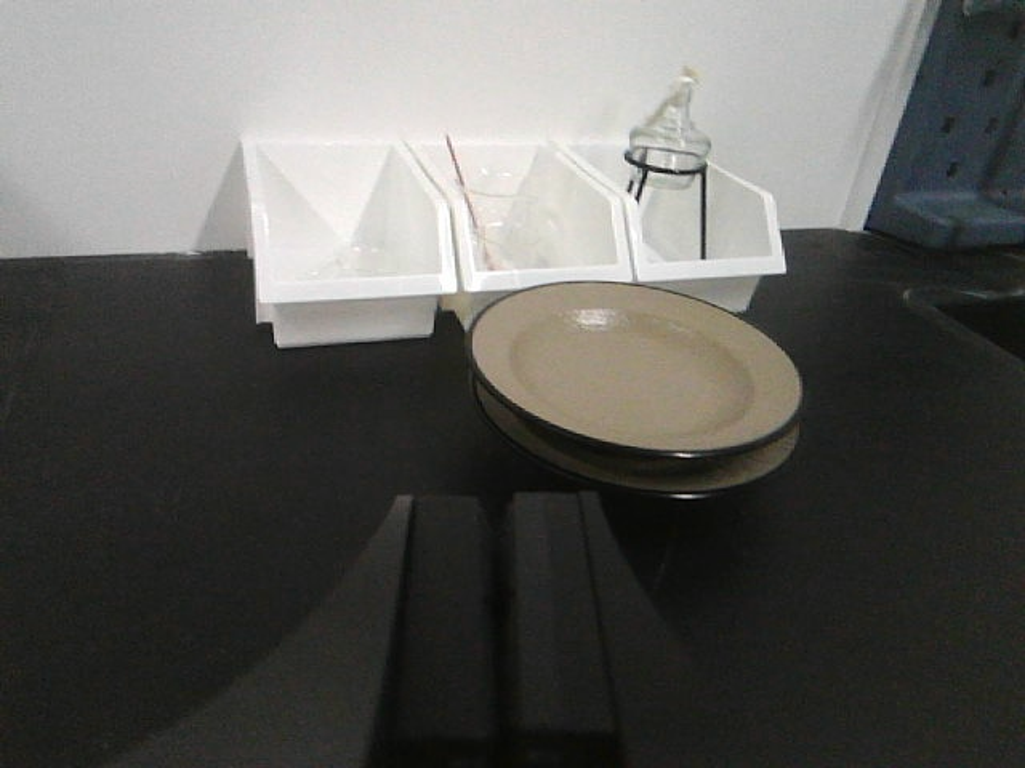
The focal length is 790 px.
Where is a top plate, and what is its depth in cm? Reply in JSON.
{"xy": [625, 367], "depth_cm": 56.7}
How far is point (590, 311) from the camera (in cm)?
61.0
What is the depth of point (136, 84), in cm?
69.5
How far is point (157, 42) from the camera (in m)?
0.684
